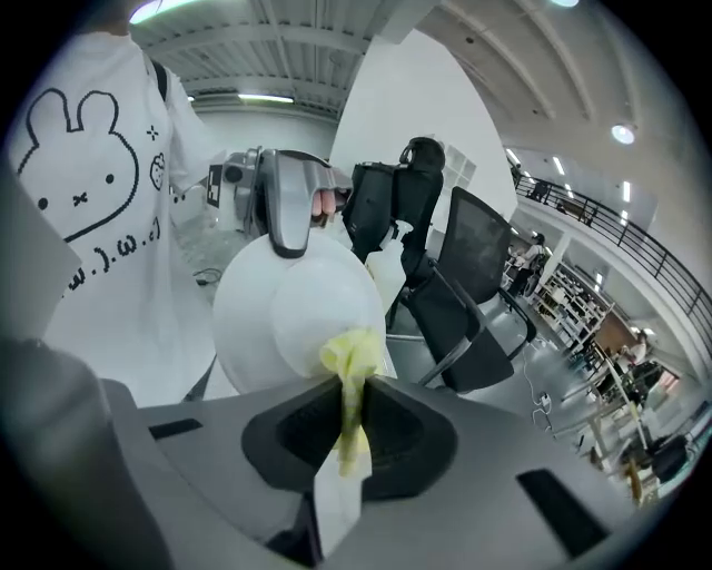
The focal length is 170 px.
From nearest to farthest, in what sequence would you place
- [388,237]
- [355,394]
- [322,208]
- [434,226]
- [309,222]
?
[355,394], [309,222], [322,208], [388,237], [434,226]

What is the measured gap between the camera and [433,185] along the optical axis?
24.73 inches

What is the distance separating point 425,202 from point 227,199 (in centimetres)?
78.9

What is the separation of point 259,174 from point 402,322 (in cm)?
142.0

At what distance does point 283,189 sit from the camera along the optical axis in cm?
10.5

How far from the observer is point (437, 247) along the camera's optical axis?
2472 millimetres

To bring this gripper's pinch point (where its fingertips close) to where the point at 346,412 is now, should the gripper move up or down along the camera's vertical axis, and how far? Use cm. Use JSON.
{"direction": "down", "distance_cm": 2.3}

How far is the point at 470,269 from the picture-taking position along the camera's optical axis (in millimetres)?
696

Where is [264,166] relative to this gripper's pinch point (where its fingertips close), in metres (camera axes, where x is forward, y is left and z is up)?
(0.011, 0.075, 0.165)

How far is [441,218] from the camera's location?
2.471 metres

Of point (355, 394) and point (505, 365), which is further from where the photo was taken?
point (505, 365)

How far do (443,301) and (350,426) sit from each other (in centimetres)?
82.8

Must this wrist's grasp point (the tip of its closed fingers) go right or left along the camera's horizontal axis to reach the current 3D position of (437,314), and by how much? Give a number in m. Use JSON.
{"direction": "right", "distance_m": 0.377}

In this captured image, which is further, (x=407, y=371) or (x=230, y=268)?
(x=407, y=371)

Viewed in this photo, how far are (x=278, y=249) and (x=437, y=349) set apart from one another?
0.626 metres

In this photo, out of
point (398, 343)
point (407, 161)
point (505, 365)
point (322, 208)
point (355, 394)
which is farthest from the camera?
point (398, 343)

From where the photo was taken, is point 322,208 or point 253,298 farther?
point 322,208

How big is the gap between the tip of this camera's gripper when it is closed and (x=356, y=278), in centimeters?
7.7

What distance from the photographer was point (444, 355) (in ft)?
1.765

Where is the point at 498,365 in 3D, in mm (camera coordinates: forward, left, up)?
(586, -648, -336)

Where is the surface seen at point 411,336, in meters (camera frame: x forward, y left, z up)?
(1.165, -0.400, -0.329)

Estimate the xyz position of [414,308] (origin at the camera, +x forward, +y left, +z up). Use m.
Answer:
(0.733, -0.264, -0.079)

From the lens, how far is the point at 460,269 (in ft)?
2.238

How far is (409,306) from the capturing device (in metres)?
0.769

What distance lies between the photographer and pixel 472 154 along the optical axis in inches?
76.35

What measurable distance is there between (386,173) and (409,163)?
0.459 m

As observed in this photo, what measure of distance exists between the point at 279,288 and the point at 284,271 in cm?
1.3
